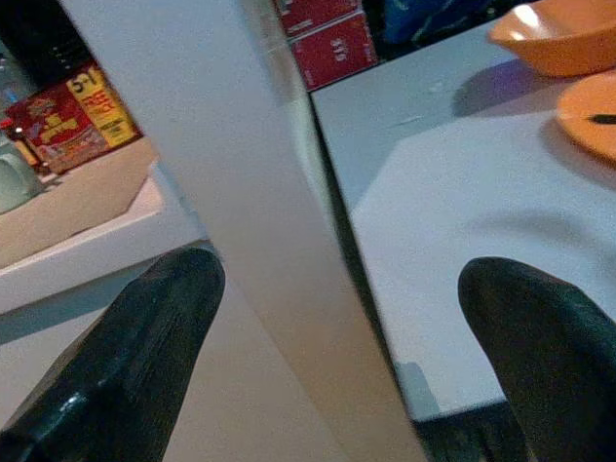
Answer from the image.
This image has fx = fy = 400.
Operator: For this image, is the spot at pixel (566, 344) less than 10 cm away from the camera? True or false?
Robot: true
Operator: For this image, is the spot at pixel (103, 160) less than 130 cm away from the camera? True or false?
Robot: true
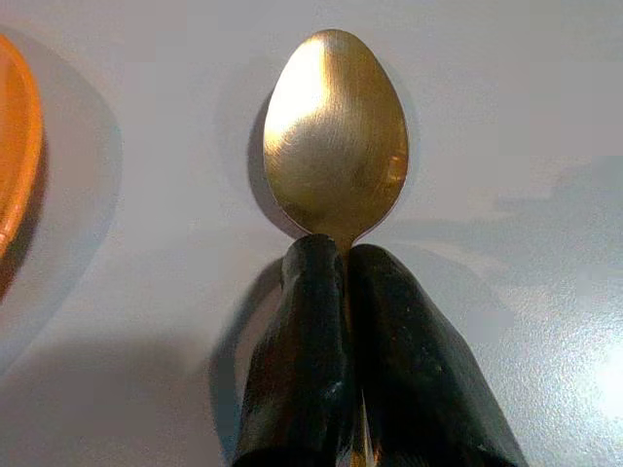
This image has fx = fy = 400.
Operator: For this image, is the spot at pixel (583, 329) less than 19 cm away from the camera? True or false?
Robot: true
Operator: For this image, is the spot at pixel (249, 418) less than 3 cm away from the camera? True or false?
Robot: false
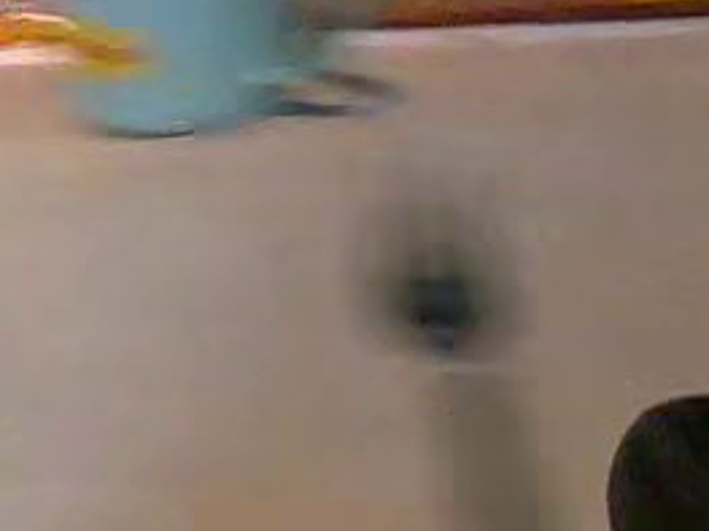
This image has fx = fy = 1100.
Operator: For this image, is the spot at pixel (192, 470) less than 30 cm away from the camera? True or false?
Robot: true
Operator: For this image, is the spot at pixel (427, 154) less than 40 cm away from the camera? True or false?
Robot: true
